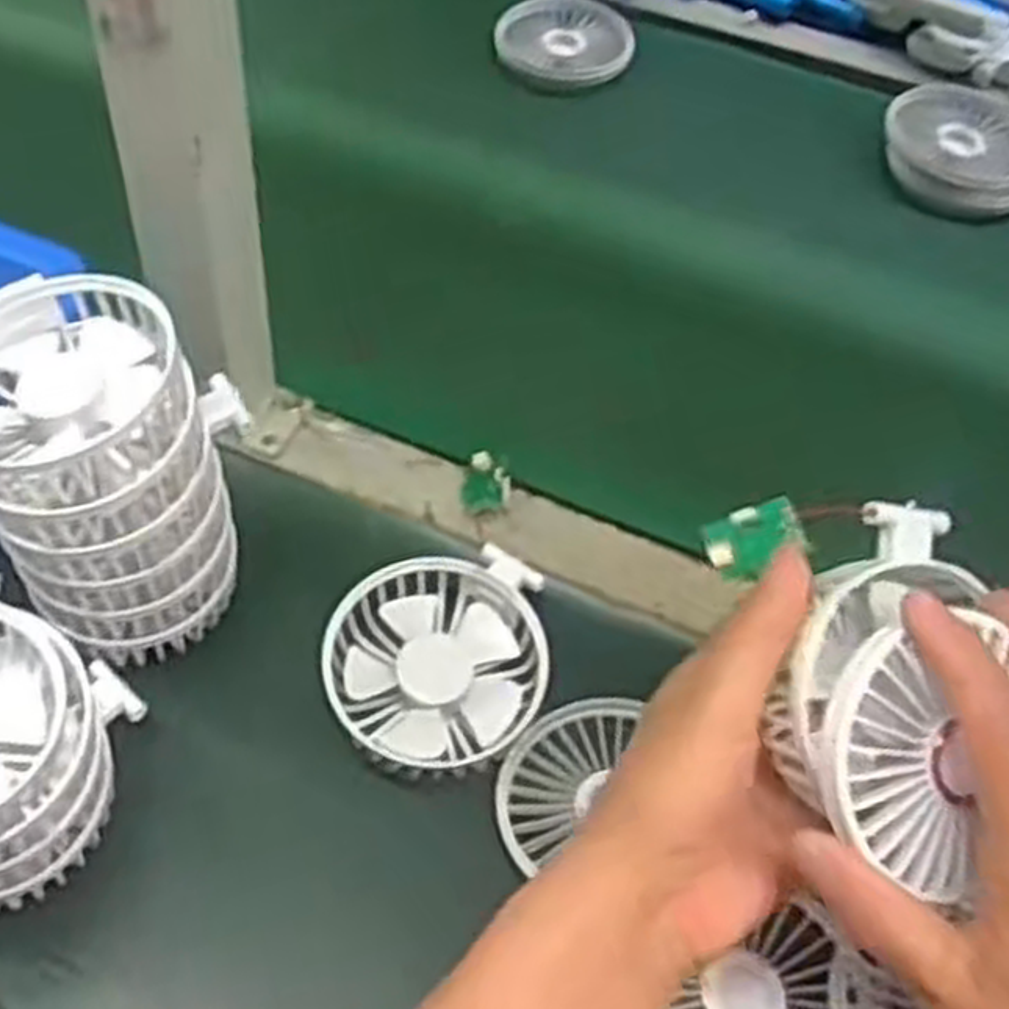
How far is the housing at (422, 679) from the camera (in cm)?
50.6
